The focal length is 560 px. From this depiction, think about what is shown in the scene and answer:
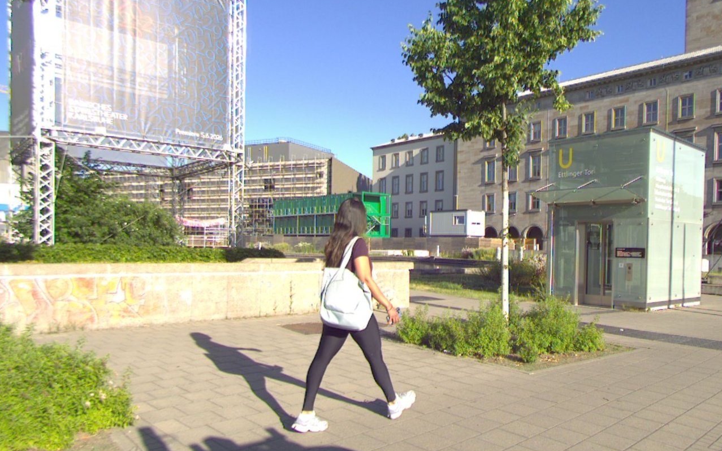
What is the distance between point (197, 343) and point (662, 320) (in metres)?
8.94

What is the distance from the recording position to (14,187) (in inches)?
707

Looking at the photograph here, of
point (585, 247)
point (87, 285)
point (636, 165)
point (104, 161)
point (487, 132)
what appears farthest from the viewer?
point (104, 161)

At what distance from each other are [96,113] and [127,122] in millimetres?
727

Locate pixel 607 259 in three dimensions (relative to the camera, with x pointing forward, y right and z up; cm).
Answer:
(1415, 644, -84)

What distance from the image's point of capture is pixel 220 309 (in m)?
9.52

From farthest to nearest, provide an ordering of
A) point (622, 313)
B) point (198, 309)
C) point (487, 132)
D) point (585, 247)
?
point (585, 247) → point (622, 313) → point (198, 309) → point (487, 132)

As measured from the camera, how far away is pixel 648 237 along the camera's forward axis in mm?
12831

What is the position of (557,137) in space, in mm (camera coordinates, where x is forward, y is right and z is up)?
(14836, 5302, 2264)

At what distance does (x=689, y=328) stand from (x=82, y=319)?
9970 millimetres

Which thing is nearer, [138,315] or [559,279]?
[138,315]

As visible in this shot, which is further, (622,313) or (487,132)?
(622,313)

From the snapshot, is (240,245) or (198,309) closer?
(198,309)

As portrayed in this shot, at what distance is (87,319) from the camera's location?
835cm

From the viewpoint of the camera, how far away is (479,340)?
7052 millimetres

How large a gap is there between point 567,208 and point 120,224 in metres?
11.9

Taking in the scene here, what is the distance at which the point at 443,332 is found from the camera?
296 inches

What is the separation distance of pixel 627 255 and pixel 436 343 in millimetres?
7856

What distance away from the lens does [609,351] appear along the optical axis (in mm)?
7601

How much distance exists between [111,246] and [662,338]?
1194 cm

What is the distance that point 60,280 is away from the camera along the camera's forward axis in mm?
8141

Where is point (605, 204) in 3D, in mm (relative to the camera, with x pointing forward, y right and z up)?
(13689, 6151, 511)

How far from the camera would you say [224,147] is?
51.0 feet
